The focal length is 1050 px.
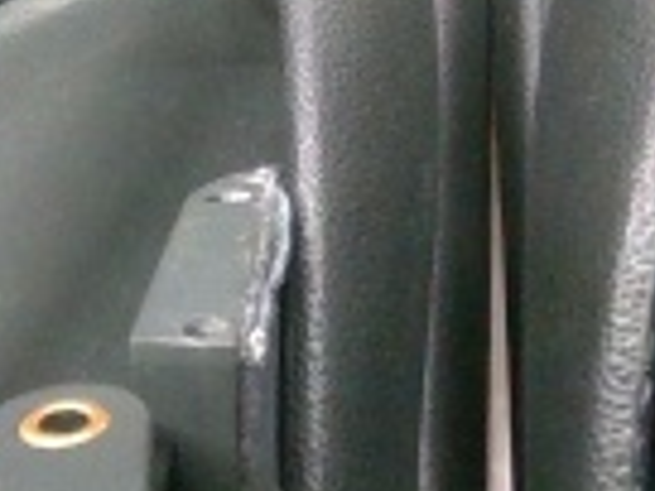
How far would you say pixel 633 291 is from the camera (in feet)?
0.282

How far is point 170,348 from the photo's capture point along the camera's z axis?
7.6 cm

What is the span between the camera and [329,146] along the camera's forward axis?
9.5 cm

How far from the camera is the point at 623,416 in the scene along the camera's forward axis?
8.6 centimetres

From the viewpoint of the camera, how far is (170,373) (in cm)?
7.6

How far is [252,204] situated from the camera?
0.094 m

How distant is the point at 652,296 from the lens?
0.282 ft

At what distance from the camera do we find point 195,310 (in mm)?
79

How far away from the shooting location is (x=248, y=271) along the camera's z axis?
0.276ft
